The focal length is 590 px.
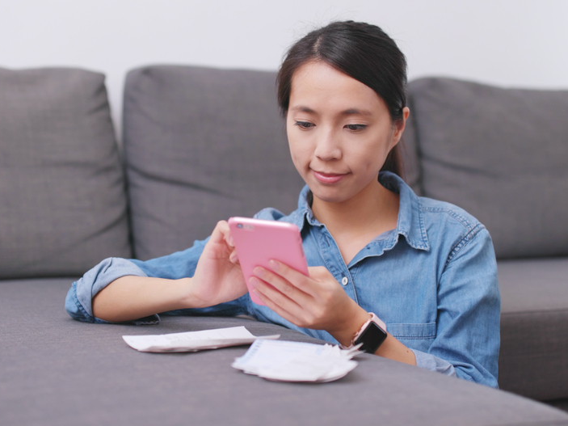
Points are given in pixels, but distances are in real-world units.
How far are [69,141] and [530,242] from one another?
1.40m

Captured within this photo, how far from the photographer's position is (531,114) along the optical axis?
2.00m

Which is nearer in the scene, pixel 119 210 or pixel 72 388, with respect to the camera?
pixel 72 388

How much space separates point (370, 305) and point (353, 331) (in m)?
0.18

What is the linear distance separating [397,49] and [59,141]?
89 centimetres

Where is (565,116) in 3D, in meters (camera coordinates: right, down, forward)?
(0.93, -0.32, 2.04)

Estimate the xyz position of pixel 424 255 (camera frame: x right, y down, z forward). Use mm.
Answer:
(234, 72, 1009)

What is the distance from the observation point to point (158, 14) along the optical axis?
1836 mm

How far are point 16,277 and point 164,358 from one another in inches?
32.1

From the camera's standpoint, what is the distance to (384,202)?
1.13 m

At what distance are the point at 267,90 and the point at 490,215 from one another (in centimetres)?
78

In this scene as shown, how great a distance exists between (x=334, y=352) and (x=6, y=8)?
1469 millimetres

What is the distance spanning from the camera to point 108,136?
158cm

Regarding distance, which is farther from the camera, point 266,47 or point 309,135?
point 266,47

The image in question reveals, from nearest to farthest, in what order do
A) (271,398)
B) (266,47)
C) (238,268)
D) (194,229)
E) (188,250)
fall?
(271,398), (238,268), (188,250), (194,229), (266,47)

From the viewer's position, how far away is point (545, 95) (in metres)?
2.08

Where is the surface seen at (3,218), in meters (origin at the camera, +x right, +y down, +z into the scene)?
(-0.67, 0.01, 1.37)

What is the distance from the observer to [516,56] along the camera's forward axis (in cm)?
242

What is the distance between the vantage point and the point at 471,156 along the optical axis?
6.23 feet

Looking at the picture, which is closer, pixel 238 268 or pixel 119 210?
pixel 238 268

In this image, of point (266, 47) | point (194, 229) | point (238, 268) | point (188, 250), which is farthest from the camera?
point (266, 47)

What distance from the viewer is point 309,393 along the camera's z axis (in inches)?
25.3

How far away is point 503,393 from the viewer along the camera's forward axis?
2.27 ft
